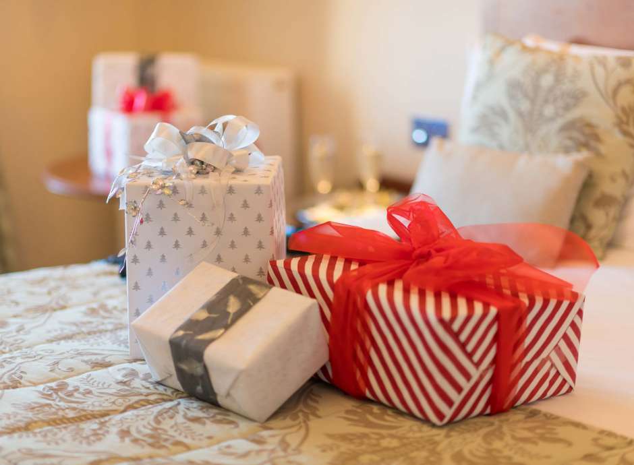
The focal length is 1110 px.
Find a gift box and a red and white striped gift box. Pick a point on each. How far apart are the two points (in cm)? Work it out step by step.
Gift box: at (438, 313), depth ≈ 113.1 cm
Red and white striped gift box: at (444, 342), depth ≈ 113.4 cm
Offset in the image plane ≈ 3.0 cm
Depth offset = 113.4 - 113.1 = 0.3 cm
Distance = sqrt(offset in the image plane^2 + depth offset^2) = sqrt(3.0^2 + 0.3^2) = 3.0 cm
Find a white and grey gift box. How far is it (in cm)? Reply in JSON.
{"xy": [204, 232], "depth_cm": 128.4}
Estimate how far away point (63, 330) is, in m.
1.407
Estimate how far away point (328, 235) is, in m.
1.305
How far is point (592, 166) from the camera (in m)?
1.684
